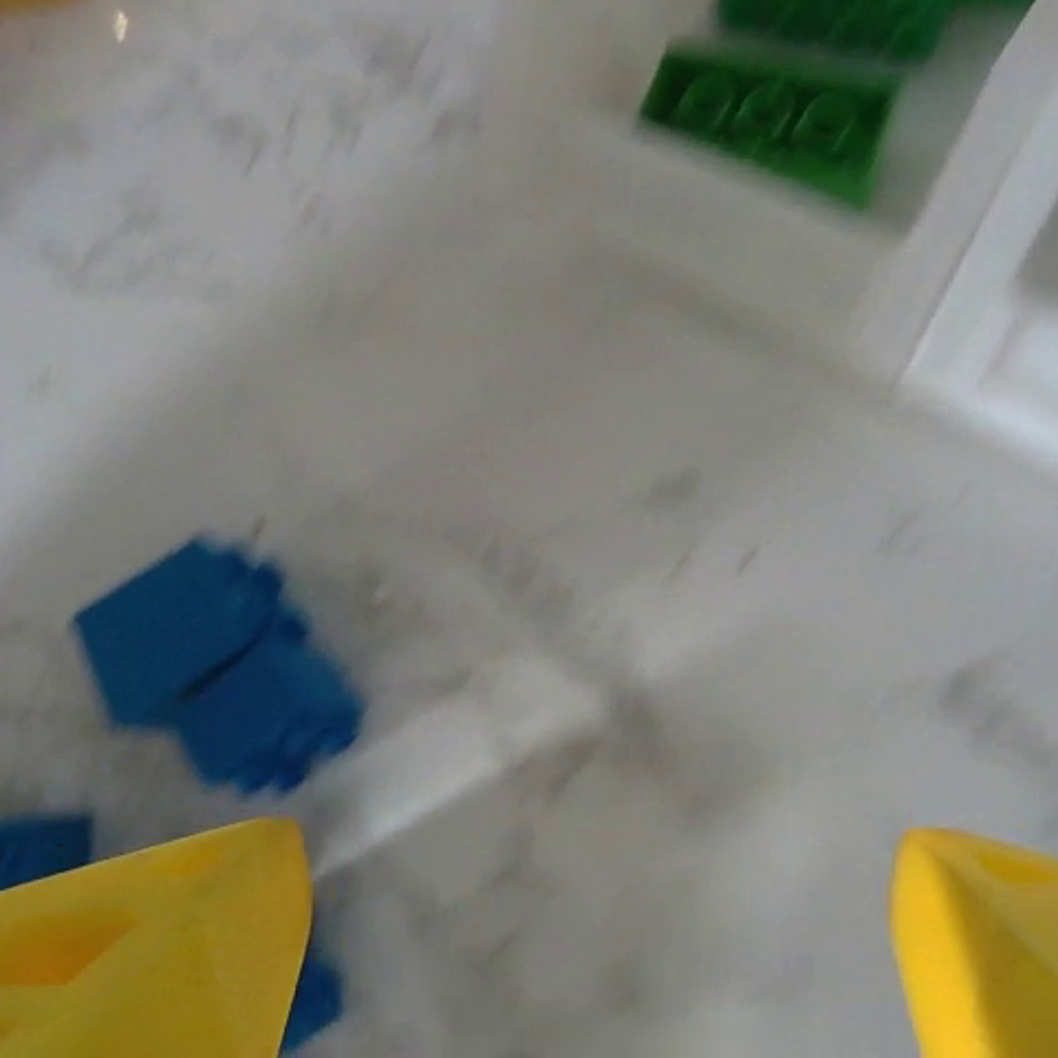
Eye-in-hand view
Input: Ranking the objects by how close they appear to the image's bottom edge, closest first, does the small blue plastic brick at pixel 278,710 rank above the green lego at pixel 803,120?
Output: Yes
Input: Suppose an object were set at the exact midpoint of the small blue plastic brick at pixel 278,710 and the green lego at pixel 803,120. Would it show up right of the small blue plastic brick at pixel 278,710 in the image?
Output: Yes
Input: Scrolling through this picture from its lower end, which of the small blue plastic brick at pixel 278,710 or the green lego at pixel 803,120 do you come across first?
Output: The small blue plastic brick
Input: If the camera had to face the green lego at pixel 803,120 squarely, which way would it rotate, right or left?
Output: Right
